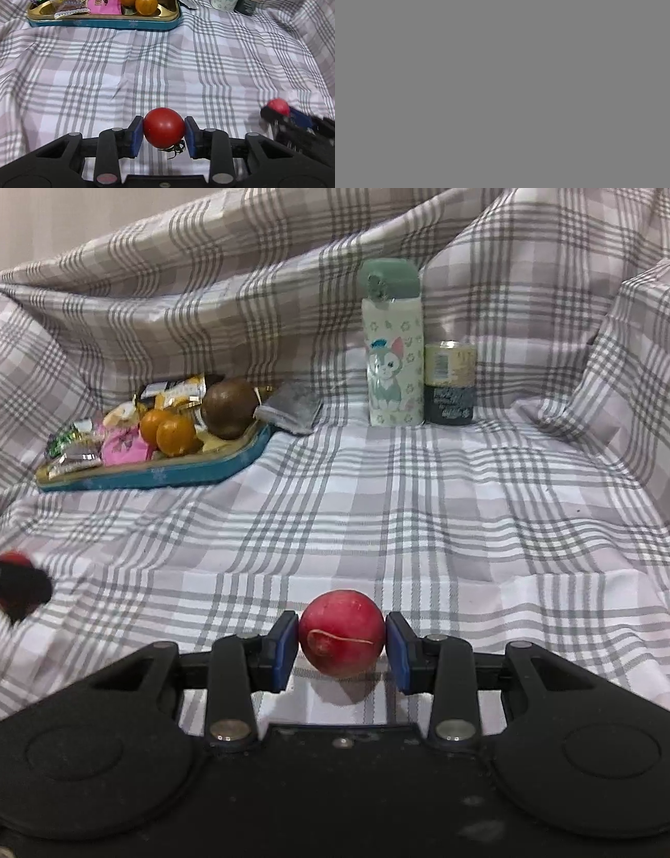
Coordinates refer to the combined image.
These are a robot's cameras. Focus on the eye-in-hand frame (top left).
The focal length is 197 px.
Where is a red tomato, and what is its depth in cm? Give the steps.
Location: (164, 127)
Edges: (157, 107), (170, 147)
Size in the image = sqrt((170 - 157)^2 + (147 - 107)^2) = 42 px
Actual size ≈ 3.1 cm
Depth = focal length * actual size / size in the image = 197 * 3.1 / 42 = 14.5 cm
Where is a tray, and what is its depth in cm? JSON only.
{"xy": [103, 21], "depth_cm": 32.1}
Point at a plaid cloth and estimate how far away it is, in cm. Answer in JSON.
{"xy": [164, 61], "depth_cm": 30.7}
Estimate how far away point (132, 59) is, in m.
0.296
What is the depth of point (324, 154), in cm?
12.0
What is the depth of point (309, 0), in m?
0.400
